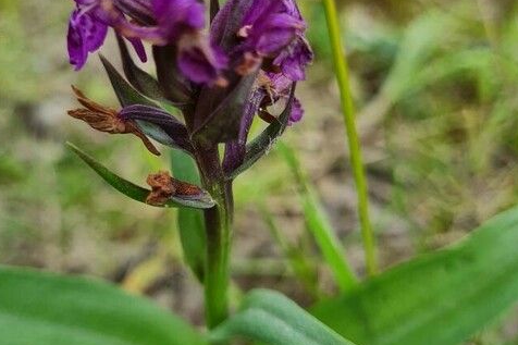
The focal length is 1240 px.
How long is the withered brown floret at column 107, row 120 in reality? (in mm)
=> 15 mm
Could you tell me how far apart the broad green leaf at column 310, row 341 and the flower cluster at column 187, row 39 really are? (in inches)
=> 1.7 in
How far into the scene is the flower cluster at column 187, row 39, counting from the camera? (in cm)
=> 15.5 cm
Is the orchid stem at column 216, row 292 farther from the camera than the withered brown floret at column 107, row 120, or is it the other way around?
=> the orchid stem
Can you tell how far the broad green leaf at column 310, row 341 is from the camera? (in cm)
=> 16.6 cm
